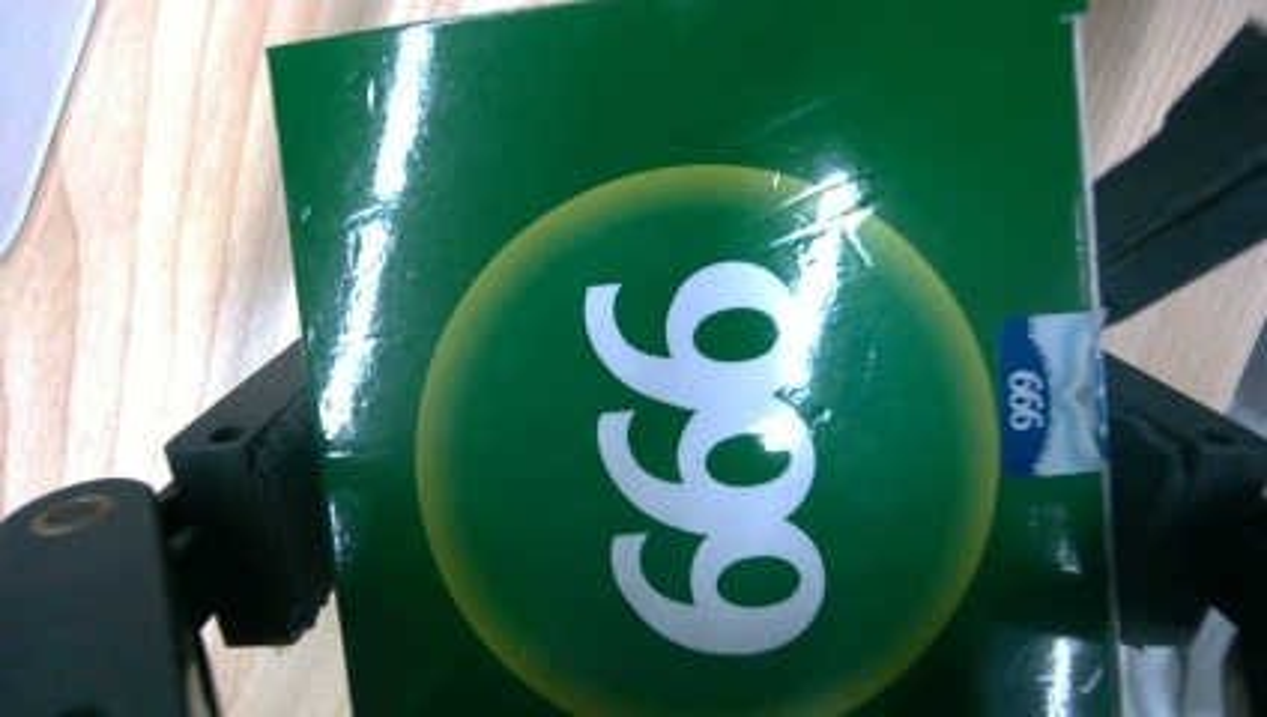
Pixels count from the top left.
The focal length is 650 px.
Along whichever side is longest, how long is the small blue label, in meters? Probably 0.014 m.
What's the range from the camera to the green medicine box, in meters? 0.056 m.
